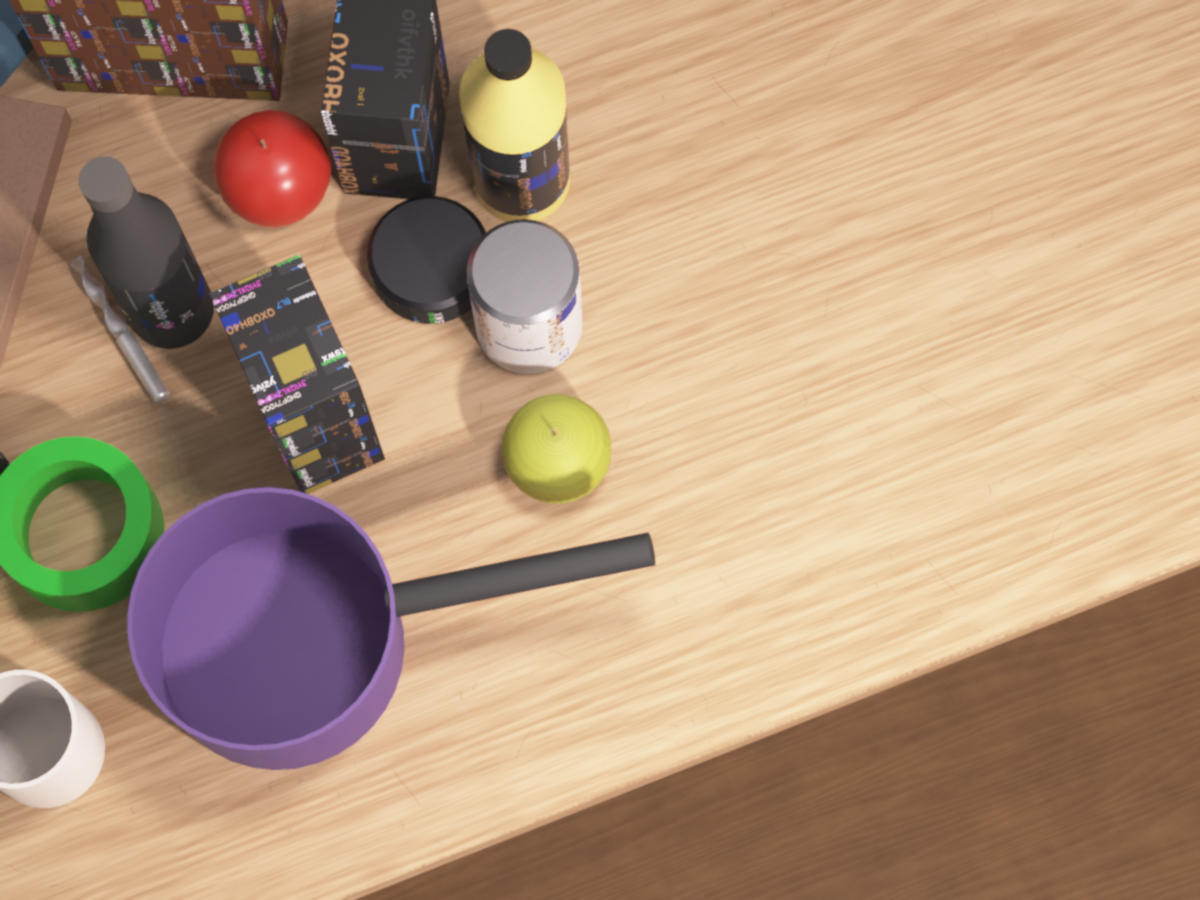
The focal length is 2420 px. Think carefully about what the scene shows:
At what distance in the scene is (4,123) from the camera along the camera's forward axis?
67.30 inches

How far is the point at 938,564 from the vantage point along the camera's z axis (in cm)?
163.6

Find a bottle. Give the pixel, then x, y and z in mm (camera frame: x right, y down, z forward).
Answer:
(144, 258), at (-290, -122, 1541)

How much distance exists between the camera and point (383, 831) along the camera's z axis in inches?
62.56

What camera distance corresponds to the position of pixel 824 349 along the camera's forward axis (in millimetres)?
1681

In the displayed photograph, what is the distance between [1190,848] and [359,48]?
136.6cm

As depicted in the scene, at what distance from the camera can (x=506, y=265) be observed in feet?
5.195

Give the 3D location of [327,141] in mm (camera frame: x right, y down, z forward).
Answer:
(-194, -220, 1729)

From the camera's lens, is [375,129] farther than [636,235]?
No

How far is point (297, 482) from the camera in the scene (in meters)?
1.621

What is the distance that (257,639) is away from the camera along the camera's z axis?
1622 millimetres

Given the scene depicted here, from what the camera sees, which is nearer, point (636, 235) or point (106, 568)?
point (106, 568)

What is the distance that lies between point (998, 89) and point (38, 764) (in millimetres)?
816

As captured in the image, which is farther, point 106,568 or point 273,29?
point 273,29

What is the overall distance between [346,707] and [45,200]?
0.424 m

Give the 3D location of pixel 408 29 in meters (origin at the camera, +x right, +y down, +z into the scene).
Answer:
(-0.126, -0.278, 1.600)

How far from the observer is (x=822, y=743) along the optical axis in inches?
99.89

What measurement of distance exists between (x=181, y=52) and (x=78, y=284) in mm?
179
